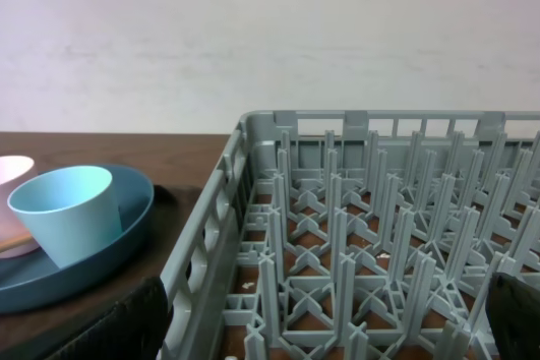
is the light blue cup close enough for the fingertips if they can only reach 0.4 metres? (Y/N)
Y

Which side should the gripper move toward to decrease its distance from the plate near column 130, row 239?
left

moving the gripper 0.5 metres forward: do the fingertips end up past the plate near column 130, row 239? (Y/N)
Y

